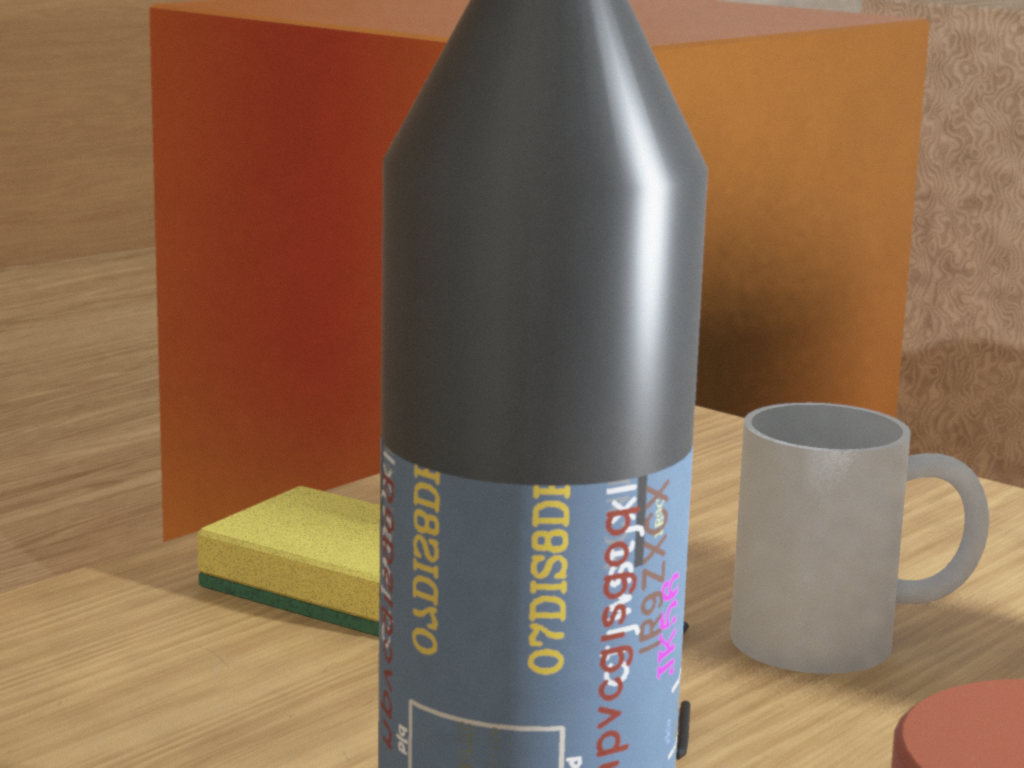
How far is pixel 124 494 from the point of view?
108.66 inches

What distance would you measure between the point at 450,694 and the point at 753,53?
1401 millimetres

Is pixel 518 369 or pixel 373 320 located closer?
pixel 518 369

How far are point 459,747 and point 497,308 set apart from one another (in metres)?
0.12

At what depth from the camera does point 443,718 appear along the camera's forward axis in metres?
0.52

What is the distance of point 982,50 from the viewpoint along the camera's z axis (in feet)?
8.85

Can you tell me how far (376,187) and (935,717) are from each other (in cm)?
143.6

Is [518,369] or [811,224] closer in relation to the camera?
[518,369]

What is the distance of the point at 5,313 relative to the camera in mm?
3775

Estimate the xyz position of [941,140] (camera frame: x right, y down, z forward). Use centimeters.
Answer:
(62.7, -35.6, 276.5)

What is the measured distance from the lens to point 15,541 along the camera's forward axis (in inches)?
101.03

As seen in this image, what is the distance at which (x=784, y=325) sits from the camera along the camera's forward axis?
197.7cm

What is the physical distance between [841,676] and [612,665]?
266mm

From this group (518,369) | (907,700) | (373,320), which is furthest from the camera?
(373,320)

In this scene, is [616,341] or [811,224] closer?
[616,341]

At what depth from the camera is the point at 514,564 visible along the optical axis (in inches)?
19.65

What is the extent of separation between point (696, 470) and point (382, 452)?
0.49 metres

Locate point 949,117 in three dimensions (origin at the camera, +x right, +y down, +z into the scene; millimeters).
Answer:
(635, -387, 2750)

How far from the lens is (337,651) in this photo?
765 mm

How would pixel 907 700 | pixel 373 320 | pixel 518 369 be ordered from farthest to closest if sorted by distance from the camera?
pixel 373 320, pixel 907 700, pixel 518 369

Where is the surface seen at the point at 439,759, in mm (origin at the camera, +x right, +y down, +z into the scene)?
(-20, 104, 523)

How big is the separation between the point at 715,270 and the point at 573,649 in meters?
1.38

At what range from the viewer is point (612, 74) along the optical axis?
0.48 m
